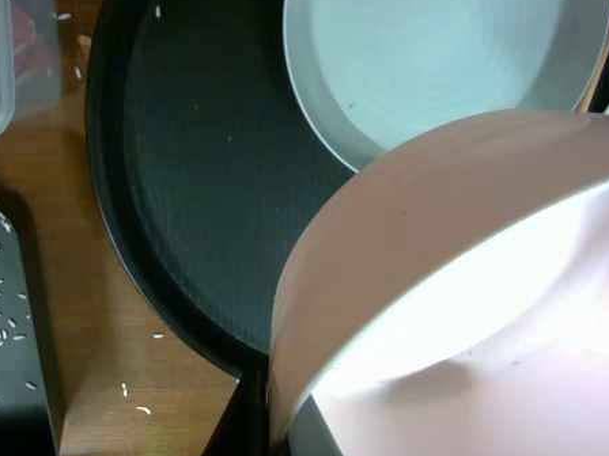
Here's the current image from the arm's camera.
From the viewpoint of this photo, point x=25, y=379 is 27.5 centimetres away.
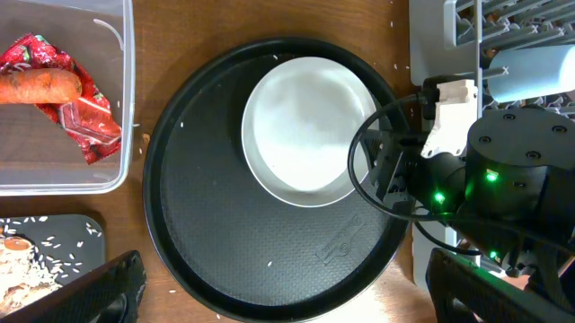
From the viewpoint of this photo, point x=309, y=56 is 37.0 centimetres away.
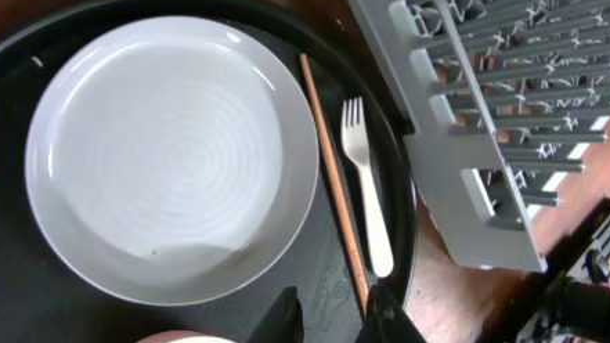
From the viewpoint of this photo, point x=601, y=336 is 46.9 centimetres away.
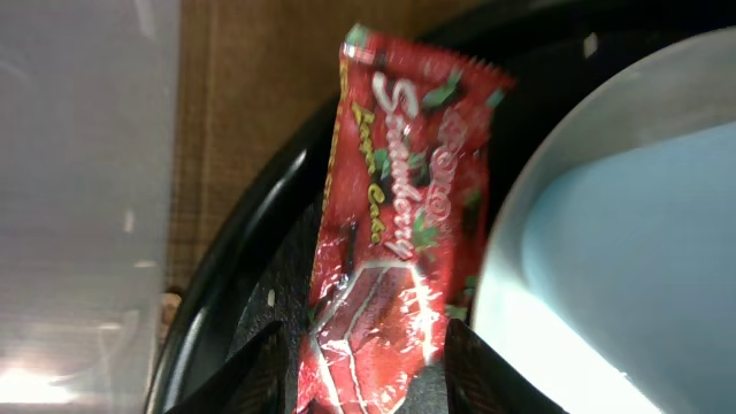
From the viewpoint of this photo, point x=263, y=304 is 12.8 centimetres away.
